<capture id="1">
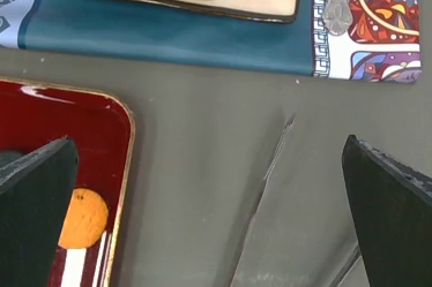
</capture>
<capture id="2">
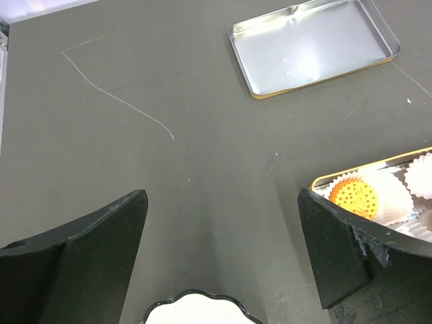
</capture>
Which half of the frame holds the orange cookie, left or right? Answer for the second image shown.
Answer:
Right.
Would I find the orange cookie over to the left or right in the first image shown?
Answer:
Left.
